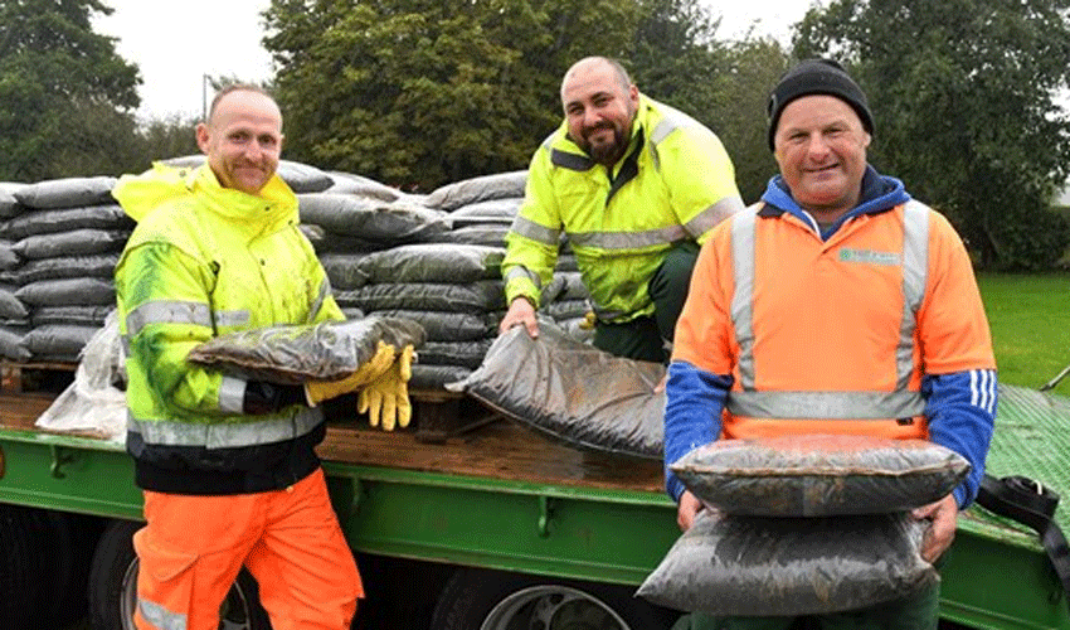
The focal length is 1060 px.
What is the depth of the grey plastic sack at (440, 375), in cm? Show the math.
Opposite edges: (412, 369), (471, 372)
True span ≈ 23.0 cm
Apparent span = sqrt((471 - 412)^2 + (372 - 369)^2) = 59 px
Depth = focal length * true span / apparent span = 1060 * 23.0 / 59 = 413.2 cm
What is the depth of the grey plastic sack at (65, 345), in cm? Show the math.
Opposite edges: (24, 336), (89, 340)
True span ≈ 29.0 cm
Apparent span = sqrt((89 - 24)^2 + (340 - 336)^2) = 65 px
Depth = focal length * true span / apparent span = 1060 * 29.0 / 65 = 472.9 cm
